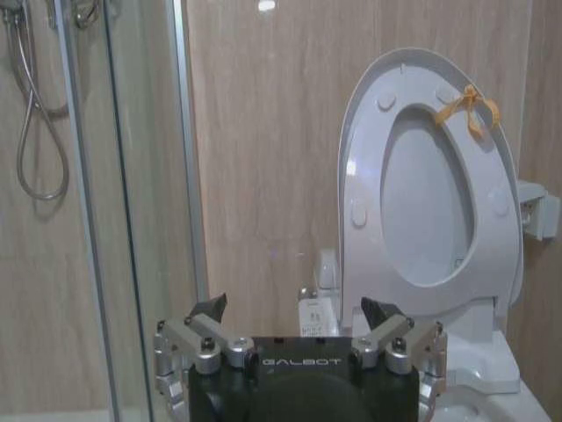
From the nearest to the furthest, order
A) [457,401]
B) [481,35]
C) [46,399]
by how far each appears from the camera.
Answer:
[457,401]
[481,35]
[46,399]

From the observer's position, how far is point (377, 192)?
0.62 m

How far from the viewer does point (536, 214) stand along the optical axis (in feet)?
2.69

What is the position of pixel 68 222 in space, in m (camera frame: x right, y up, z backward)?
(-0.722, -0.022, -0.950)

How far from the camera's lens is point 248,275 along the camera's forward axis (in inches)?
39.52

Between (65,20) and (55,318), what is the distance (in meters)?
0.83

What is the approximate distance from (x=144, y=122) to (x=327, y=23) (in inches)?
23.54

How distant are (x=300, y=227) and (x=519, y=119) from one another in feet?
2.42

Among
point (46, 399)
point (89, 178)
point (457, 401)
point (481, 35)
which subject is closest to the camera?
point (89, 178)

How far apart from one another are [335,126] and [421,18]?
359mm

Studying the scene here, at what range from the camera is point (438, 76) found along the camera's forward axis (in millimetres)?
654

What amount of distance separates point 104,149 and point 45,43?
659 millimetres

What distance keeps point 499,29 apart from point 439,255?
60.7cm

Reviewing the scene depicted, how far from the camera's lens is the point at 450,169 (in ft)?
2.17

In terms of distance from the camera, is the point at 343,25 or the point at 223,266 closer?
the point at 343,25

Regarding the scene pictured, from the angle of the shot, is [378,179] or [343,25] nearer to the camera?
[378,179]

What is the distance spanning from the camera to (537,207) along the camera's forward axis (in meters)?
0.81

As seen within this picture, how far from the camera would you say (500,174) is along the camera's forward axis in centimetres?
60.8

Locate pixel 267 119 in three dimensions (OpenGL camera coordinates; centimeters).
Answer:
(-5.5, 23.5, -94.3)

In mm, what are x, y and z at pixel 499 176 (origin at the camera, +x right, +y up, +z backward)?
(464, 61, -608)

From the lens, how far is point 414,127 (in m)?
0.68

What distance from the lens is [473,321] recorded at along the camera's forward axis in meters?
0.61

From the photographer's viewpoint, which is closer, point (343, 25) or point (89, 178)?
point (89, 178)
